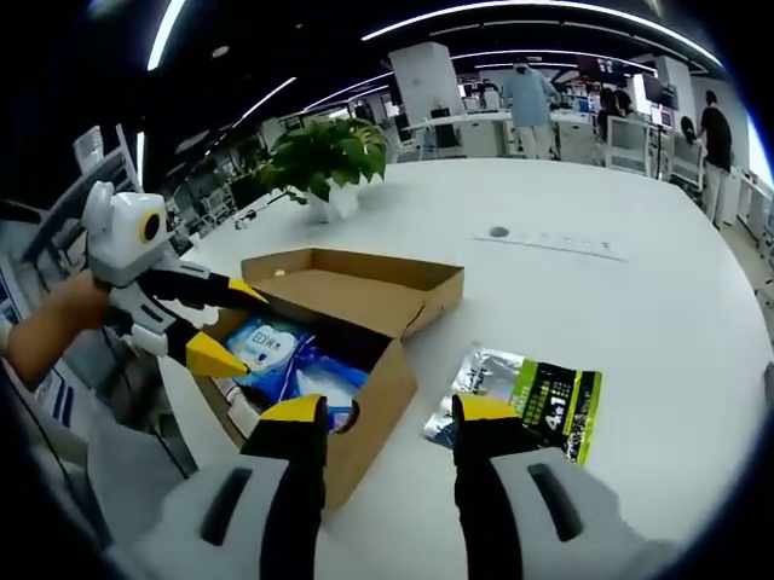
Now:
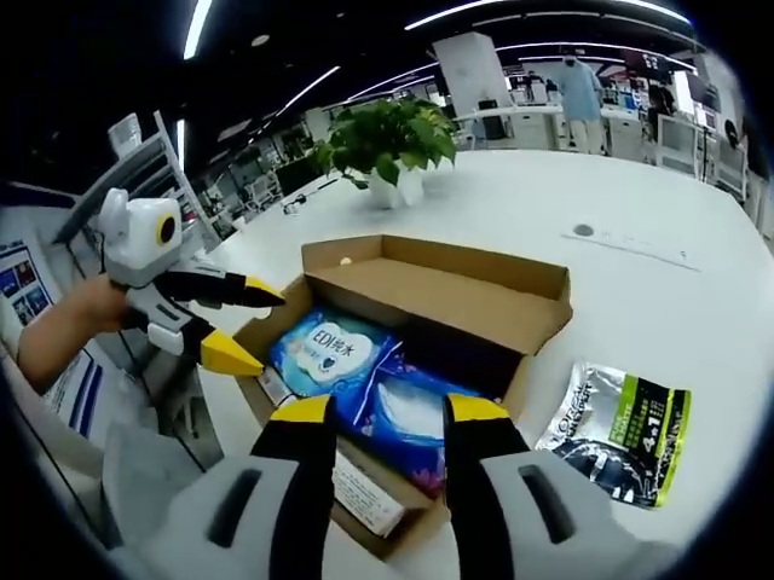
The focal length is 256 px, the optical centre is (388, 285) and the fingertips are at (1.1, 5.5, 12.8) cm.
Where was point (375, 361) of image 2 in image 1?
[294, 352]
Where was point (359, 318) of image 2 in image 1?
[288, 320]
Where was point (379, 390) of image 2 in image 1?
[296, 375]
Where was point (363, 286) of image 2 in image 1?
[290, 294]
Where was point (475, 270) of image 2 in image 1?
[386, 274]
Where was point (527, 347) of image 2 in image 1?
[397, 332]
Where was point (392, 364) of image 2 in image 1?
[307, 353]
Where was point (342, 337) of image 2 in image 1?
[274, 336]
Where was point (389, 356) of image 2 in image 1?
[304, 347]
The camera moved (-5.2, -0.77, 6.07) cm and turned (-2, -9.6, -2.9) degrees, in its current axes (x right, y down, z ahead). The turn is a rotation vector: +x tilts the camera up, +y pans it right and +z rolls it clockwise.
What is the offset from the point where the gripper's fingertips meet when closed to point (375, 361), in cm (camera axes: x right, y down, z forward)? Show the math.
Same point in image 1: (294, 352)
Lens distortion: too large to triangulate
Estimated depth: about 22.4 cm
Right of the camera: about -1.2 cm
Down from the camera: about 6.9 cm
From the fingertips = (right, down, depth) - fingertips = (-1.2, 6.9, 22.4) - (1.1, 5.5, 12.8) = (-2.3, 1.4, 9.6) cm
Would the fingertips close on that exact spot? no
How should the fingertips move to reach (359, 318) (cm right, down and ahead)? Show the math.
Same point in image 1: (288, 320)
Lens distortion: too large to triangulate
Estimated depth: about 29.3 cm
Right of the camera = (x - centre x) * depth / focal length = (359 - 388) * 29.3 / 256 = -3.3 cm
Down from the camera = (y - centre y) * depth / focal length = (318 - 285) * 29.3 / 256 = 3.8 cm
From the fingertips = (right, down, depth) - fingertips = (-3.3, 3.8, 29.3) - (1.1, 5.5, 12.8) = (-4.4, -1.7, 16.5) cm
Would the fingertips close on that exact spot? no
